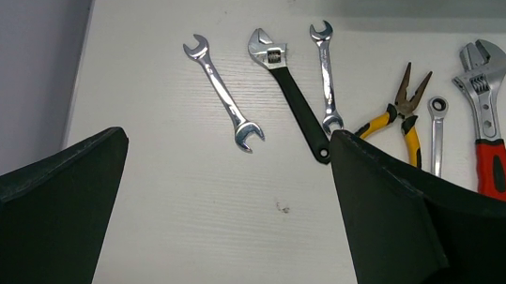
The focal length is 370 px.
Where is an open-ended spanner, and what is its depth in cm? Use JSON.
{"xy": [484, 61], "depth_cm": 43.7}
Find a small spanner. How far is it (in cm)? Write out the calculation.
Location: (322, 37)
Edge pixels: (321, 31), (331, 123)
Apparent size = √((331 - 321)² + (123 - 31)²) = 93 px
Real size ≈ 12.1 cm
Distance from the camera = focal length × real size / apparent size = 370 × 12.1 / 93 = 48.1 cm
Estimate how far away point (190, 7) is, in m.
0.510
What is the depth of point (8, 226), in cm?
7.6
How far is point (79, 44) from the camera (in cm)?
52.2
